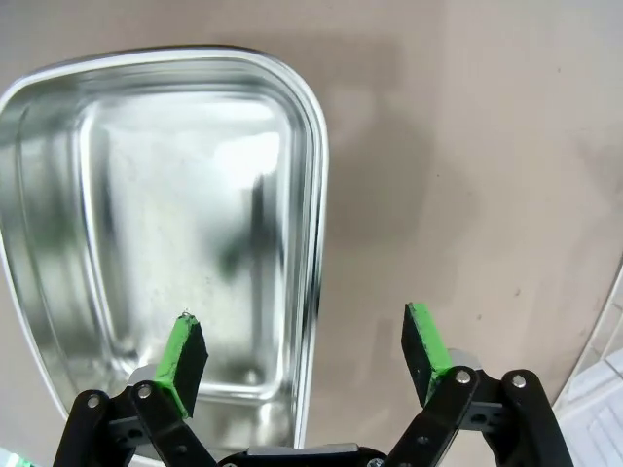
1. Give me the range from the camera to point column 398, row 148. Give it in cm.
It's roughly 14.7 cm from the lens.
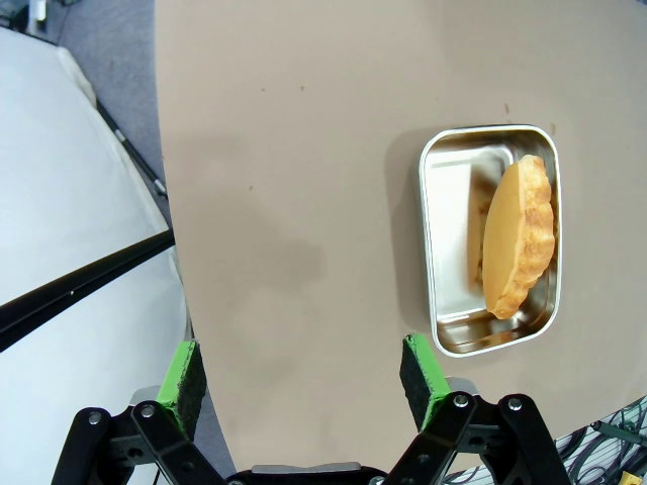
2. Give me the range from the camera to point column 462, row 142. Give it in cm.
It's roughly 29.6 cm from the lens.
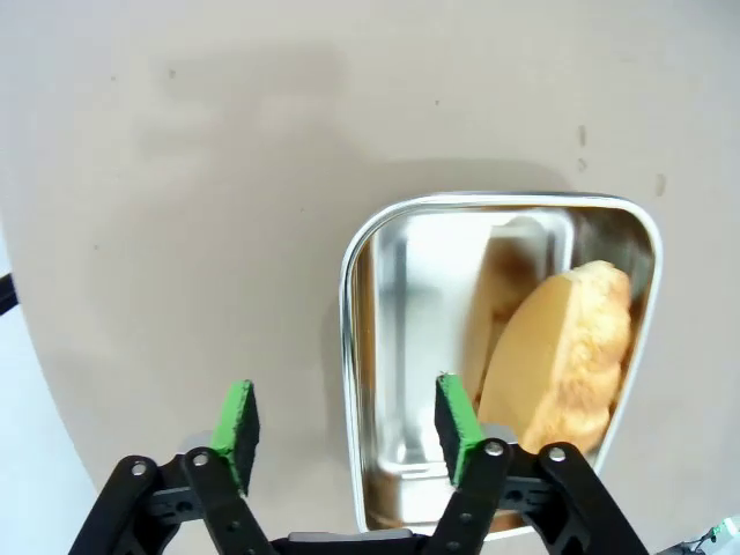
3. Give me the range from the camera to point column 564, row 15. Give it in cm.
It's roughly 14.8 cm from the lens.
